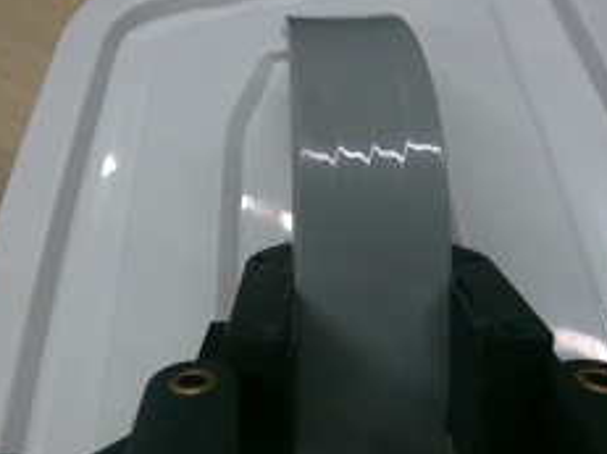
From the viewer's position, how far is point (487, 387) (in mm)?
70

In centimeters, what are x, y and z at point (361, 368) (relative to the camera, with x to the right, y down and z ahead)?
(0.9, 2.2, 8.6)

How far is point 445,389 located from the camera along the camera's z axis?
0.085m

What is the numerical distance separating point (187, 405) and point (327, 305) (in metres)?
0.029

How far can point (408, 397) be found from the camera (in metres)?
0.085

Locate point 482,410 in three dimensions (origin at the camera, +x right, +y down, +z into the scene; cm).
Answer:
(2.3, 2.3, 7.0)

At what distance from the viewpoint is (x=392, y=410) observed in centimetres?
8.5

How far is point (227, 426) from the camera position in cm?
6.1

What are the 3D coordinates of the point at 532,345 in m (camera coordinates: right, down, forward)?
(0.028, 0.014, 0.069)

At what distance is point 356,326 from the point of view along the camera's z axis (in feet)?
0.283

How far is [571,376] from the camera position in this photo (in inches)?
2.65

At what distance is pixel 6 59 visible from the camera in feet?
1.365

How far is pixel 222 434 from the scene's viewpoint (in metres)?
0.060
